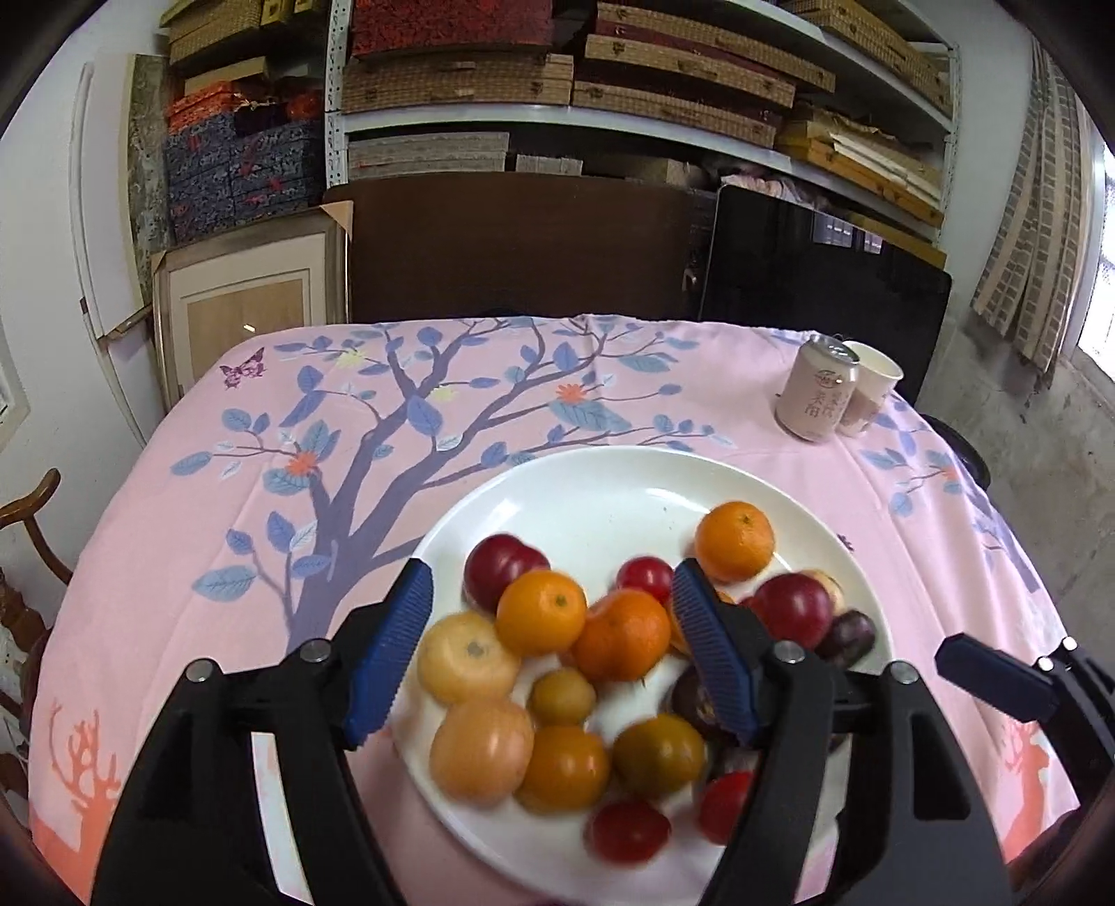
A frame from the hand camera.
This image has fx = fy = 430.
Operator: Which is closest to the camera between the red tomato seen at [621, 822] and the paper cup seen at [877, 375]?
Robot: the red tomato
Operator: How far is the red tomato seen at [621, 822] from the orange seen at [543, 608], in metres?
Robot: around 0.091 m
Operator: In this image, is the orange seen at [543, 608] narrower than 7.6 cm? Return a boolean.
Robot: true
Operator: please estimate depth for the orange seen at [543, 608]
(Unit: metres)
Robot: around 0.157 m
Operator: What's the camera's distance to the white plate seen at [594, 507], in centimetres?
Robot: around 25.8 cm
